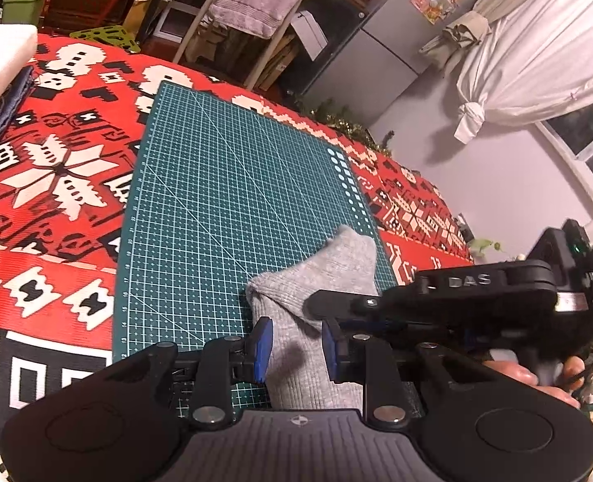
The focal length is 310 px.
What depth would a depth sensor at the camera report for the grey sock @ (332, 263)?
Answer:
23.9 cm.
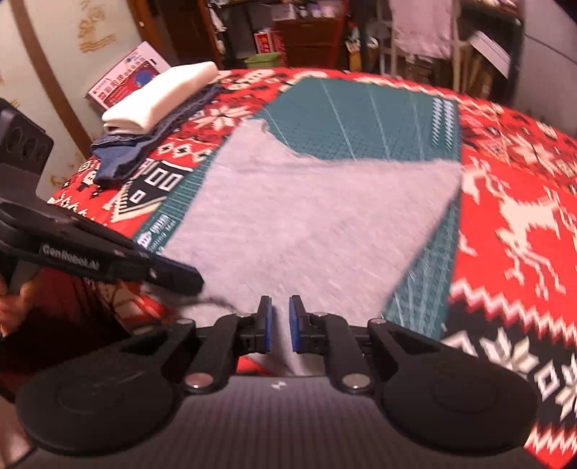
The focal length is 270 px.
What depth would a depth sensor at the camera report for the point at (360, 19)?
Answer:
116.8 cm.
